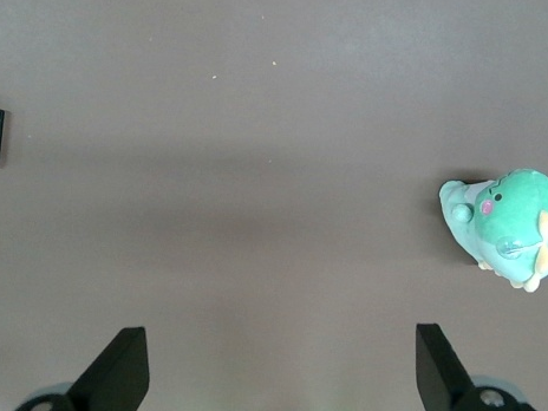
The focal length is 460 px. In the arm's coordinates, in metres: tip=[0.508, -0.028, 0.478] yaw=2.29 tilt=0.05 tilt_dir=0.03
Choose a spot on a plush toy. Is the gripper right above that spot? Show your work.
Plush toy: at (513, 221)
Where the gripper would land: (312, 156)
Offset right in the picture ~ 0.214 m
Offset up in the picture ~ -0.048 m
Picture right, in the arm's axes = (cos(yaw), sin(yaw)) = (cos(2.29), sin(2.29)) = (-0.659, 0.752)
Picture up, in the arm's axes = (-sin(yaw), cos(yaw)) = (-0.752, -0.659)
Move = offset right * picture right + offset up * picture up = 0.214 * (-0.659, 0.752) + (-0.048) * (-0.752, -0.659) = (-0.105, 0.193) m
Target = tip + move = (0.508, -0.028) + (-0.105, 0.193) = (0.403, 0.165) m
Length of the move = sqrt((-0.105)**2 + 0.193**2) = 0.220 m
Lined up (within 0.02 m)? 0.220 >= 0.02, so no
